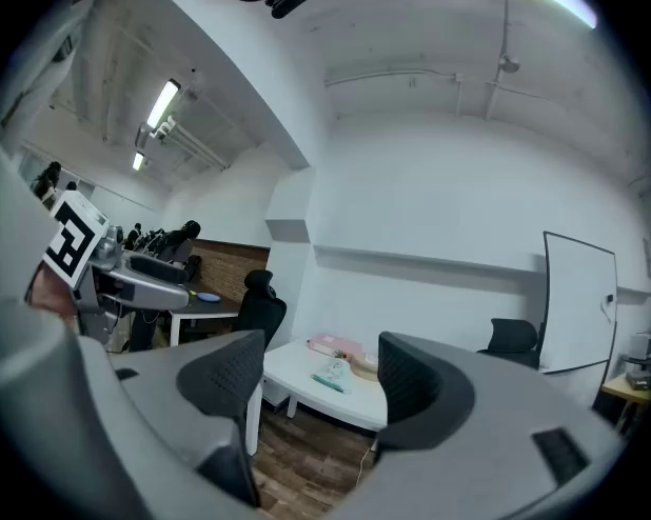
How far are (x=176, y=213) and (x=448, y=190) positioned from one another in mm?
4726

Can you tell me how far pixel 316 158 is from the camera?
1.28m

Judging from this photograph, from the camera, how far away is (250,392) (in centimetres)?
7.6

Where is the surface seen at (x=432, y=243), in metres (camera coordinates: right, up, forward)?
(0.698, 0.104, 0.928)

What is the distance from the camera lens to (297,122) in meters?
0.97

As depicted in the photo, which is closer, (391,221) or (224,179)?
(391,221)

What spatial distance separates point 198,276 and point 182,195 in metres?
2.50

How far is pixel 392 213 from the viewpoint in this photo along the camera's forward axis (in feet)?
3.50

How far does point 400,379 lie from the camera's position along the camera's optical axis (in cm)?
6.4

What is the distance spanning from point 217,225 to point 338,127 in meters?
1.95

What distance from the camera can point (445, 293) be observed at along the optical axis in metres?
0.98

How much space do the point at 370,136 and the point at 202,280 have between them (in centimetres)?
280.0

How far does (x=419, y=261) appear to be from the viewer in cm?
108.4

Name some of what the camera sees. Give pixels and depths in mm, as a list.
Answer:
- pouch (332, 377): 628 mm

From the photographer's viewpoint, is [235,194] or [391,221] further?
[235,194]

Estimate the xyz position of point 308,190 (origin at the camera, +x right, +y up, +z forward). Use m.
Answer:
(-0.134, 0.543, 1.167)

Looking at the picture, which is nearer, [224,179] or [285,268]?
[285,268]

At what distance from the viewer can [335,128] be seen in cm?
146.5
